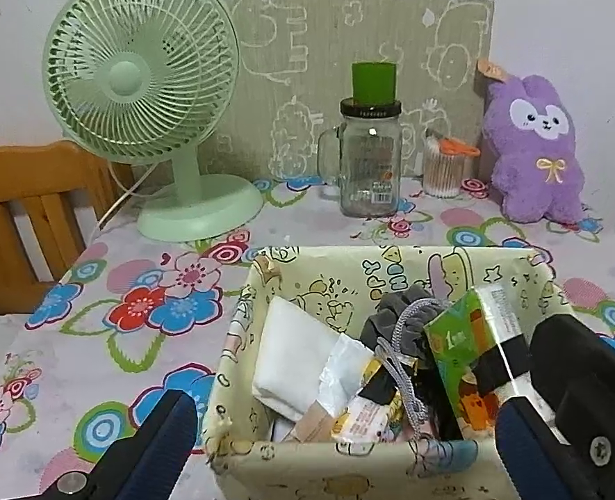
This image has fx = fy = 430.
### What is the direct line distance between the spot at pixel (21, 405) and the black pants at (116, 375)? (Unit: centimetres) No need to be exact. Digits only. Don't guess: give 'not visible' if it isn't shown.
not visible

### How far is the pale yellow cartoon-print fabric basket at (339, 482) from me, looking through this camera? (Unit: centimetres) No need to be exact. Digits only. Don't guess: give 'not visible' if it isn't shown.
16

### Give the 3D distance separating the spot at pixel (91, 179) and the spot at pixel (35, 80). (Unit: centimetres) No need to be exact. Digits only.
21

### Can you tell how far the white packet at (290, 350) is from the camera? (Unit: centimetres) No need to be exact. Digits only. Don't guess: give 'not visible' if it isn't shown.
24

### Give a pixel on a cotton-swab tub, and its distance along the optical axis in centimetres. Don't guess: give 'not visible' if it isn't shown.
(443, 163), 54 cm

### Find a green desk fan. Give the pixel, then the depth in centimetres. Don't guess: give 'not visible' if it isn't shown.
(144, 100), 38 cm

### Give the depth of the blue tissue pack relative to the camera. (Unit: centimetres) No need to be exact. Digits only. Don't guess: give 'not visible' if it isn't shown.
not visible

